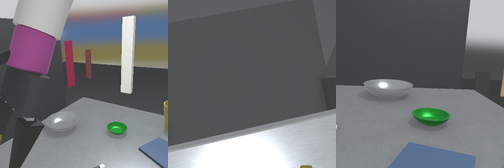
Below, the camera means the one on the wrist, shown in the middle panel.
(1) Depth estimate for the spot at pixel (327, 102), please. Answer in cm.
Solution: Seen from the camera, the spot at pixel (327, 102) lies at a depth of 99.4 centimeters.
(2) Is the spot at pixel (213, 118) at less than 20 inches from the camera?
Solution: No.
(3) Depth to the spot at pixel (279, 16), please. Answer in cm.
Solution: Along the camera's viewing axis, the spot at pixel (279, 16) is 98.3 centimeters out.
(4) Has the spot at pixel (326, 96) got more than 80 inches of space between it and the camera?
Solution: No.
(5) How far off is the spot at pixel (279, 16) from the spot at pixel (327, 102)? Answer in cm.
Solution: The Euclidean distance from the spot at pixel (327, 102) to the spot at pixel (279, 16) measures 49.3 centimeters.
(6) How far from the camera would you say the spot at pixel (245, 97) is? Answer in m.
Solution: From the viewpoint of this photo, the spot at pixel (245, 97) is 0.961 meters away.
